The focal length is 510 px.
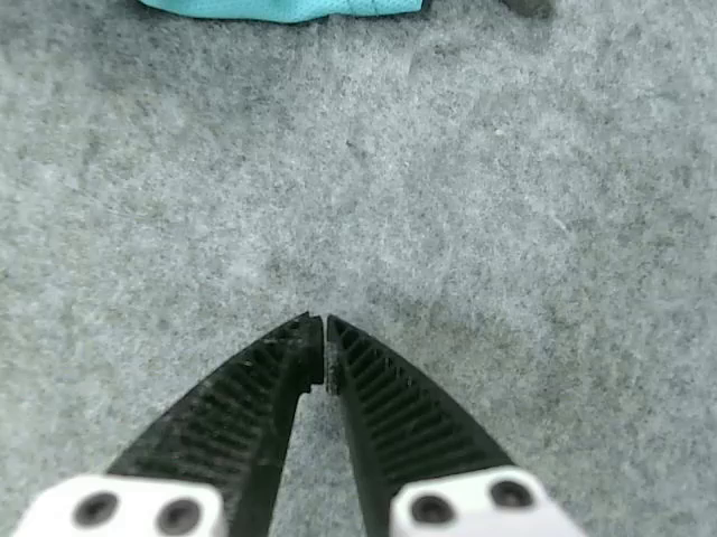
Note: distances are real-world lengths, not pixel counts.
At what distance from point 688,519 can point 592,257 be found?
0.083 metres

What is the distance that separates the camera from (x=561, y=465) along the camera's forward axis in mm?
152

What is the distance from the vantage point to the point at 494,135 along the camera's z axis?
0.530 feet

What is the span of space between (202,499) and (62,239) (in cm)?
10.8

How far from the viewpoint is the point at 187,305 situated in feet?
0.499

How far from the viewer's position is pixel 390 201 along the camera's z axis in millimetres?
158

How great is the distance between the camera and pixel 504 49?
0.539ft

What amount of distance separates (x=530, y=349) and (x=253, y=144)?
105 millimetres

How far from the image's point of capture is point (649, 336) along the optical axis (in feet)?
0.512

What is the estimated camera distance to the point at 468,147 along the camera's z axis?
16.1 cm

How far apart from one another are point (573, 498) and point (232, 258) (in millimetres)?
124

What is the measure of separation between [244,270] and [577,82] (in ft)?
0.398

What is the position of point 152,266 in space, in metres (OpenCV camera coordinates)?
(-0.060, 0.001, 0.153)

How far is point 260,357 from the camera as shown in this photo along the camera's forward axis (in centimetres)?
11.6

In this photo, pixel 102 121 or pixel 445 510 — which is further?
pixel 102 121

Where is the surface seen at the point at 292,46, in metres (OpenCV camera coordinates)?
(-0.019, -0.068, 0.161)

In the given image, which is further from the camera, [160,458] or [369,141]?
[369,141]

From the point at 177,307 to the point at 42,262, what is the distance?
0.042 meters

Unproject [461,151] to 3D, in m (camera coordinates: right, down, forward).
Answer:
(0.034, -0.035, 0.161)

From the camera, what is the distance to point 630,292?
0.157 metres

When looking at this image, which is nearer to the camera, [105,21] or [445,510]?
[445,510]
